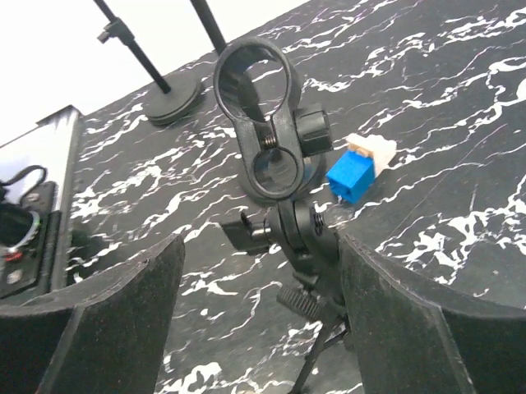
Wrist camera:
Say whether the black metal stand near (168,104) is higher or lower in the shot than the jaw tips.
Higher.
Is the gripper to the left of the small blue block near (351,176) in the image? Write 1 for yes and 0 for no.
1
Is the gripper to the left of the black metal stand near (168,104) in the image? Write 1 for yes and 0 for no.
0
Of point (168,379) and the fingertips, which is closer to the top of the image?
The fingertips.
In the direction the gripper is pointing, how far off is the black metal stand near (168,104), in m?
Around 0.380 metres.
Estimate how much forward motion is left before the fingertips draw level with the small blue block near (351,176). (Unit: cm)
Around 14.6 centimetres.
